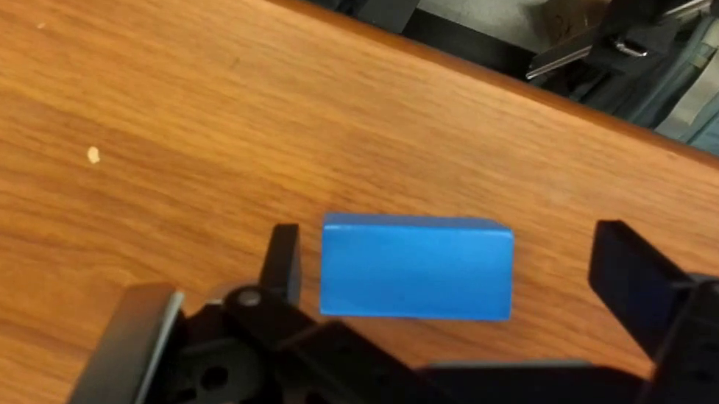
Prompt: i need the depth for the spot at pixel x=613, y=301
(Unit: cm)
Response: 14.9

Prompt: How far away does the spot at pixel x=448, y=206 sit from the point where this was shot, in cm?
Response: 19.8

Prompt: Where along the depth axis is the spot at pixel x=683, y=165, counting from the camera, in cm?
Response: 19.9

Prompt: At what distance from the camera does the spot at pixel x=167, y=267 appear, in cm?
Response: 19.6

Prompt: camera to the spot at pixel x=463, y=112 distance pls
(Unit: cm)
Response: 19.5

